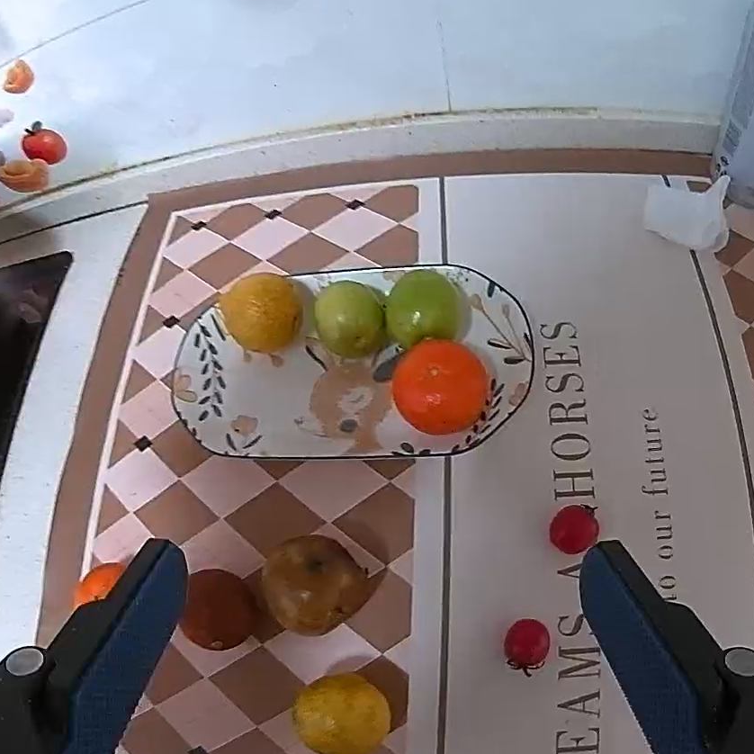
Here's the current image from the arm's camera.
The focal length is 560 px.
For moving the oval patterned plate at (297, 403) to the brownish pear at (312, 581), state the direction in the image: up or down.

down

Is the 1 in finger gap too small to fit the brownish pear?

yes

